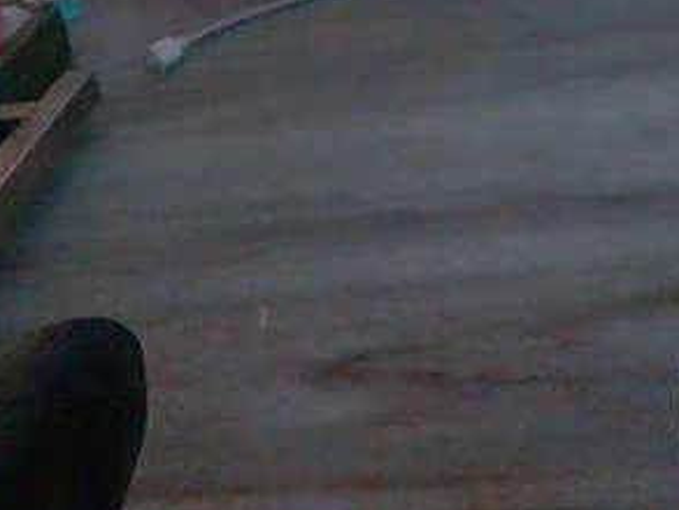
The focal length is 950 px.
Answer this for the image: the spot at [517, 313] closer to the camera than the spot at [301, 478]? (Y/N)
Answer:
N.
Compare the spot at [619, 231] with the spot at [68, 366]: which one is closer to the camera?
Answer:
spot at [68, 366]
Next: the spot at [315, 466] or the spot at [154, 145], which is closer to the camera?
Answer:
spot at [315, 466]
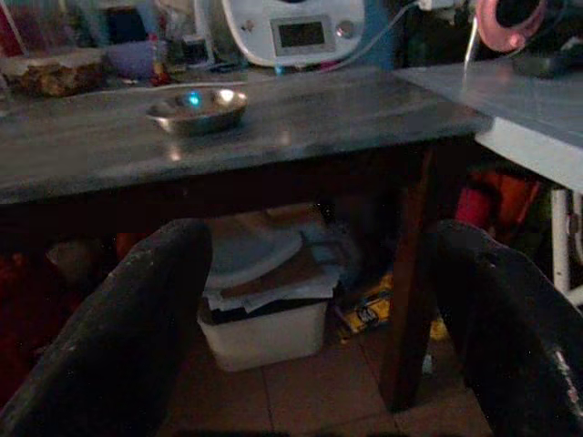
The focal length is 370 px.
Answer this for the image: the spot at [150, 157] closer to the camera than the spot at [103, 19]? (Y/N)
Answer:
Y.
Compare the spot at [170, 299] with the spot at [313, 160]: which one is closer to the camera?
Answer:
spot at [170, 299]
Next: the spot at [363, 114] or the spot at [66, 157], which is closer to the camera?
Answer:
spot at [66, 157]
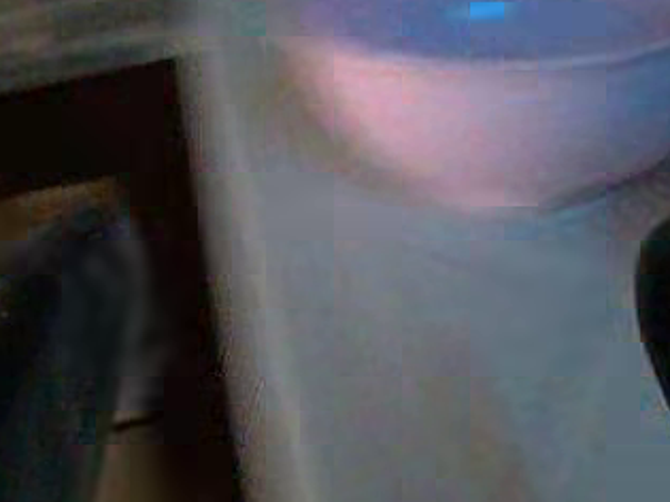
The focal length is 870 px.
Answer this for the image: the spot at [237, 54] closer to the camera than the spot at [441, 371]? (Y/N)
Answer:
N.
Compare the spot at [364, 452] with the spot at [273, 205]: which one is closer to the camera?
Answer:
spot at [364, 452]
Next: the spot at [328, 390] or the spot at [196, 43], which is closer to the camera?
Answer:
spot at [328, 390]
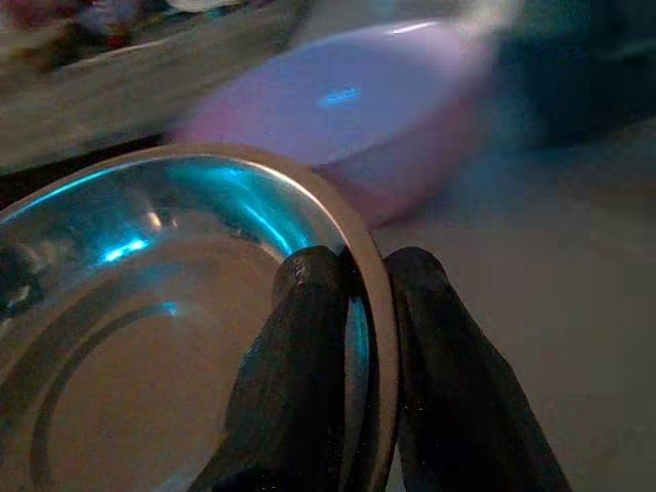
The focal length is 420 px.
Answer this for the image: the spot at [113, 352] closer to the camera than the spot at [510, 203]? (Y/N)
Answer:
Y.
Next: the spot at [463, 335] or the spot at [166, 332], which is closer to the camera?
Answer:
spot at [463, 335]
